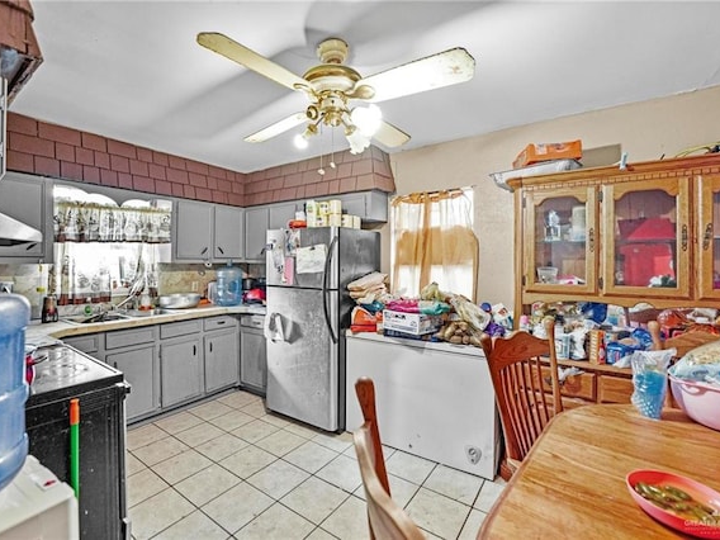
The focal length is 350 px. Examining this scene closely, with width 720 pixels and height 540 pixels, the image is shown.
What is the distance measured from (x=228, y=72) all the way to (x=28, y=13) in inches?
43.4

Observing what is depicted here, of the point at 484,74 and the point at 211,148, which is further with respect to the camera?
the point at 211,148

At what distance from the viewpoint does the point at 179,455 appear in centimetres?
262

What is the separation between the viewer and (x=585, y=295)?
2323 millimetres

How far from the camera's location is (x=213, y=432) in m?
2.97

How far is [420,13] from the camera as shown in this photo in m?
1.57

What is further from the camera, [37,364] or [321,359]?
[321,359]

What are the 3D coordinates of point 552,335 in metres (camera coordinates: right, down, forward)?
(0.93, 0.32, 1.74)

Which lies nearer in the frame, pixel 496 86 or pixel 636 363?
pixel 636 363

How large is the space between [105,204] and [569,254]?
13.0 ft

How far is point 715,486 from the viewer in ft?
3.18

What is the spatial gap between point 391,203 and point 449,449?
2.25 meters

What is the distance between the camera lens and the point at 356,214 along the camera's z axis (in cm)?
347

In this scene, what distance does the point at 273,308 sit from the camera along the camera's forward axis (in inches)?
128

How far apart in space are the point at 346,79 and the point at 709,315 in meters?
2.40

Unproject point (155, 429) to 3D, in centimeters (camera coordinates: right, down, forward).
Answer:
(-180, 140, 304)

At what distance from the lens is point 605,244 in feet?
7.45

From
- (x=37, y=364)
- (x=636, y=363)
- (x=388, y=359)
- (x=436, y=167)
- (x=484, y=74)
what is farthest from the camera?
(x=436, y=167)

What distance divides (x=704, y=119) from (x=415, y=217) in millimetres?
2049

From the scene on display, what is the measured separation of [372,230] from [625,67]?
7.43ft

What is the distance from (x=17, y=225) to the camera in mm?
1370

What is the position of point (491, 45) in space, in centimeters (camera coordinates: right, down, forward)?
(66, -114, 180)

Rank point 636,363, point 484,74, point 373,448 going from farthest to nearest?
point 484,74 → point 636,363 → point 373,448
